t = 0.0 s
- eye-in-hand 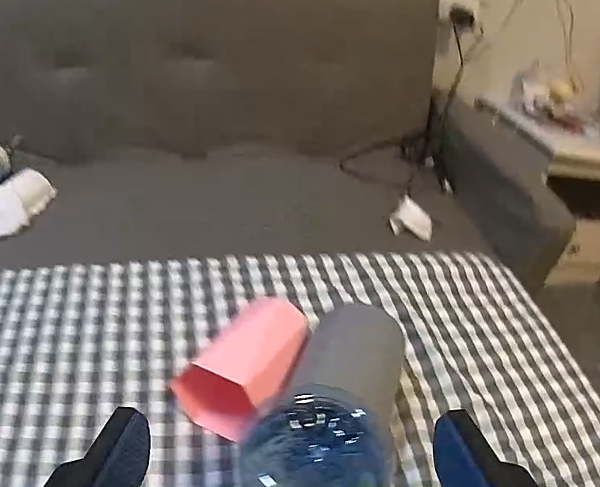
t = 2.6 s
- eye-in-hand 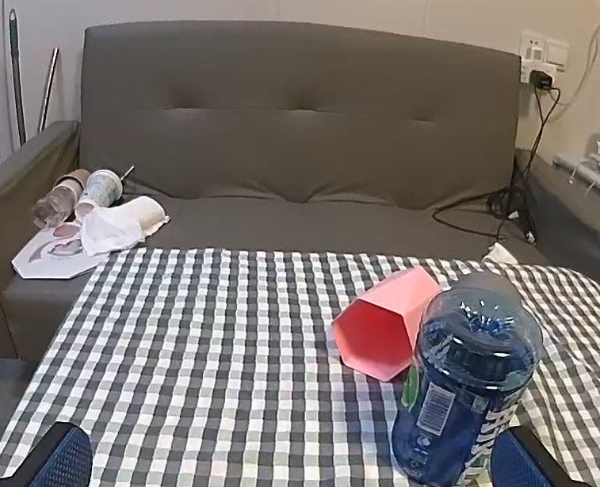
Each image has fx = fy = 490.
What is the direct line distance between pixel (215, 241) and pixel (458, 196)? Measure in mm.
Roughly 658 mm in a straight line.
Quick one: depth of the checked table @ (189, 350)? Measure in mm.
Around 372 mm.
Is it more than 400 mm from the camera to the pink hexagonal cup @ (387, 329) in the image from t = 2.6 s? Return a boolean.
false
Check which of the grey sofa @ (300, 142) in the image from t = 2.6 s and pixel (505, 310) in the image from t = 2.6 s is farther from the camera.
The grey sofa @ (300, 142) in the image from t = 2.6 s sits farther back.
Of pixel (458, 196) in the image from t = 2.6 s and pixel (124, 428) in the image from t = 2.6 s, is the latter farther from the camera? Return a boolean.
false
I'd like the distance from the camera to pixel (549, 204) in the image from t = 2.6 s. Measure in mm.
I'd say 1085 mm.
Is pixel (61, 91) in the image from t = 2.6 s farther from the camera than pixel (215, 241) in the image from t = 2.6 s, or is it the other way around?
I'd go with pixel (61, 91) in the image from t = 2.6 s.
